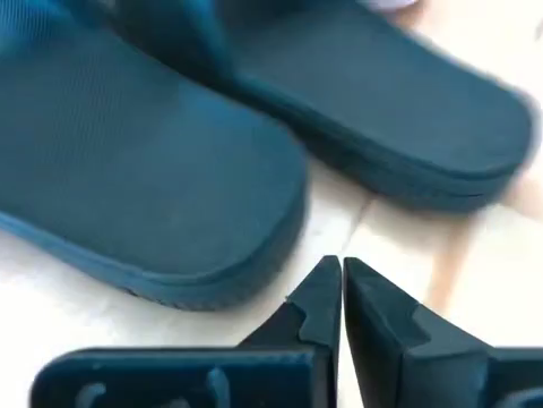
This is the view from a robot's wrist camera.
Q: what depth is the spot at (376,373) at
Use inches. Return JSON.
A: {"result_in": 2.8}
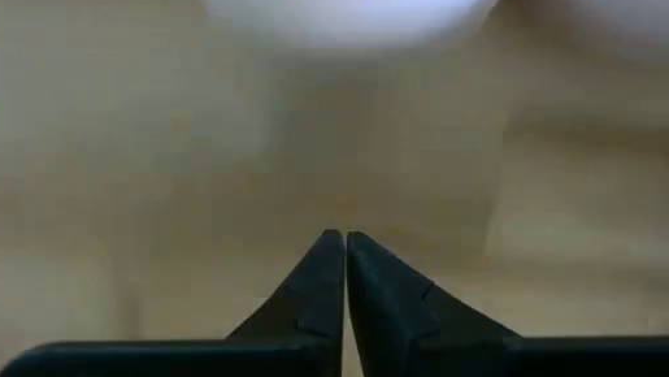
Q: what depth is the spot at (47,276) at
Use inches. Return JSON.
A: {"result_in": 5.2}
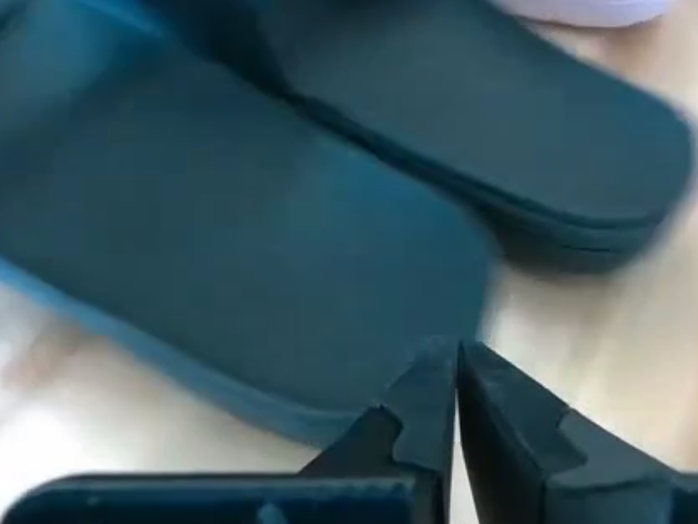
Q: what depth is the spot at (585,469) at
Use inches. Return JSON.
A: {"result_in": 2.2}
